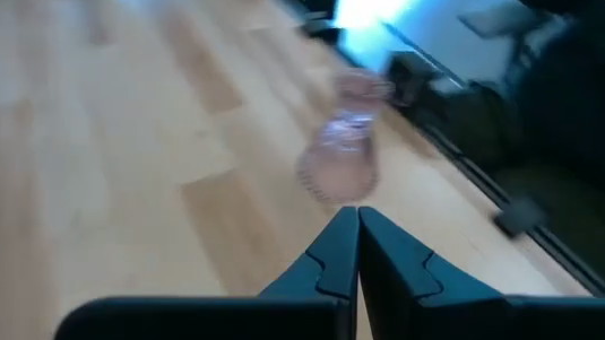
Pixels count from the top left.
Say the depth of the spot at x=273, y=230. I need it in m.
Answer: 0.286
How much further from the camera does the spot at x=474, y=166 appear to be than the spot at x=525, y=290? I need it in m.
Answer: 0.087
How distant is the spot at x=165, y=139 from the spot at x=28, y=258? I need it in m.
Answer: 0.135
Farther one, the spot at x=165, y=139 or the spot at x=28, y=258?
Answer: spot at x=165, y=139
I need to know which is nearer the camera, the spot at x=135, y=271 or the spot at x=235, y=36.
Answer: spot at x=135, y=271
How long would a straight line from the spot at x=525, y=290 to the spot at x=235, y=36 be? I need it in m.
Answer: 0.428
